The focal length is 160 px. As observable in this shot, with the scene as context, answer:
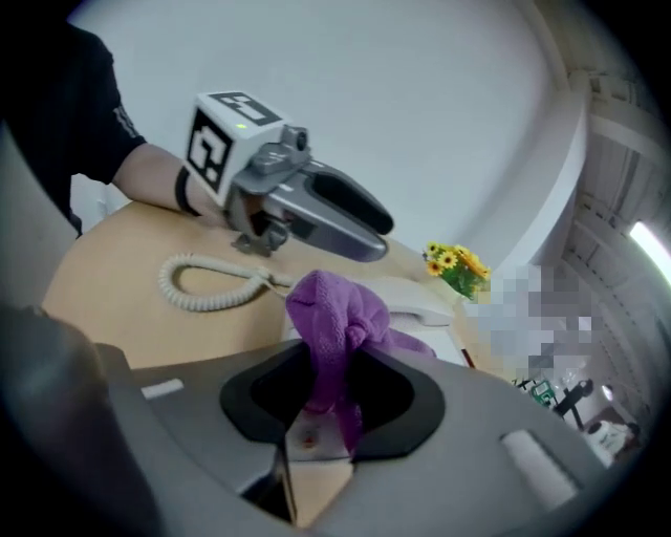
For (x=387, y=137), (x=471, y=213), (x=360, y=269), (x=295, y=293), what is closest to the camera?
(x=295, y=293)

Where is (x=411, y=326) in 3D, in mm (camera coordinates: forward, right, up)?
(160, 84, -69)

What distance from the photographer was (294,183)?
11.9cm

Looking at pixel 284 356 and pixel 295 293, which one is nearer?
pixel 284 356

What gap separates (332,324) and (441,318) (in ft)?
0.50

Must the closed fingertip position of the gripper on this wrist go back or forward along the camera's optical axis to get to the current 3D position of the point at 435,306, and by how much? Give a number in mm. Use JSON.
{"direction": "forward", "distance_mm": 49}

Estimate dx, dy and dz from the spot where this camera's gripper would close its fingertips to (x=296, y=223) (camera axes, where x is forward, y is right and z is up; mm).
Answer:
(11, -24, 84)

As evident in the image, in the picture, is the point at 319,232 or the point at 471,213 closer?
the point at 319,232

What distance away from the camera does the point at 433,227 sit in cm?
75.7

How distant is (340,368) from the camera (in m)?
0.08

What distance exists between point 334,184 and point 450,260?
11.20 inches

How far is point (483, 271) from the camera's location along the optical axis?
28.5 centimetres

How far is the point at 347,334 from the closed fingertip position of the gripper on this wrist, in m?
0.03

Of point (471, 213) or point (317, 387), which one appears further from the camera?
point (471, 213)

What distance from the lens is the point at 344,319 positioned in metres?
0.09

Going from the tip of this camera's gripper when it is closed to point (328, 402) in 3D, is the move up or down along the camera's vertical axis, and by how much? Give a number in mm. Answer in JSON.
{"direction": "down", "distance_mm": 33}

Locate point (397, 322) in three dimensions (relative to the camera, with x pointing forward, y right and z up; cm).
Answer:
(16.1, 6.7, -6.3)

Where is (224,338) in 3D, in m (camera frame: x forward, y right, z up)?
(0.108, -0.093, -0.061)

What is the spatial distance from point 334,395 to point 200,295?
0.14 metres

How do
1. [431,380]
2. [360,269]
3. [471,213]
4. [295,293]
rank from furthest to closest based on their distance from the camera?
[471,213] > [360,269] > [295,293] > [431,380]

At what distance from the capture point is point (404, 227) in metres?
0.74

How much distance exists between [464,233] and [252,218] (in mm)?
1107

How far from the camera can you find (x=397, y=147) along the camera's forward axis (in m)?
0.51

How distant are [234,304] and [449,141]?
883 millimetres

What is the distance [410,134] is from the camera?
1.563 feet

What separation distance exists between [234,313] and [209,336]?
0.03 meters

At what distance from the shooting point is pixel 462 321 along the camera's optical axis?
40.6 centimetres
